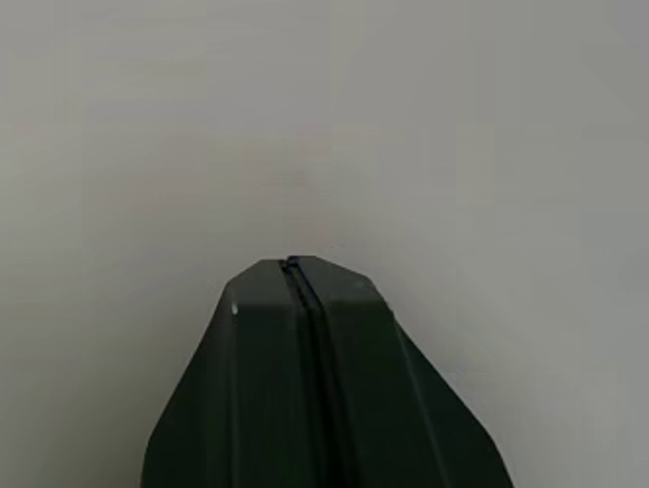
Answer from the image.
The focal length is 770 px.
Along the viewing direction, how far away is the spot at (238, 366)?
roughly 0.066 m
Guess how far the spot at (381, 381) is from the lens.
roughly 0.067 m
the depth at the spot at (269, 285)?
roughly 0.078 m
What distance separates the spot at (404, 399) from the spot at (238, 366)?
roughly 0.014 m
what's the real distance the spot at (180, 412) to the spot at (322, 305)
roughly 0.017 m
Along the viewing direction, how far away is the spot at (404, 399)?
roughly 0.066 m
